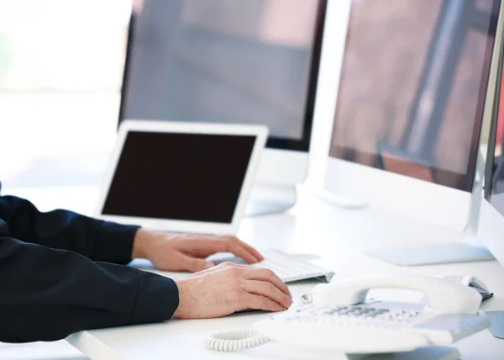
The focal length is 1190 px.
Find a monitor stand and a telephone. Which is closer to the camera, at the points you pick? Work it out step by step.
Monitor stand: pixel (443, 250), depth ≈ 157.5 cm
Telephone: pixel (368, 318), depth ≈ 109.9 cm
Compare the depths: 109.9 < 157.5
Answer: telephone
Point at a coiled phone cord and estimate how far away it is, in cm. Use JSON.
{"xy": [243, 336], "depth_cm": 118.5}
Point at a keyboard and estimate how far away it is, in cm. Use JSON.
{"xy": [286, 266], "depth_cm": 142.7}
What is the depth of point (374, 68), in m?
1.665
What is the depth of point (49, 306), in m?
1.210
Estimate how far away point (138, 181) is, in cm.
163.8
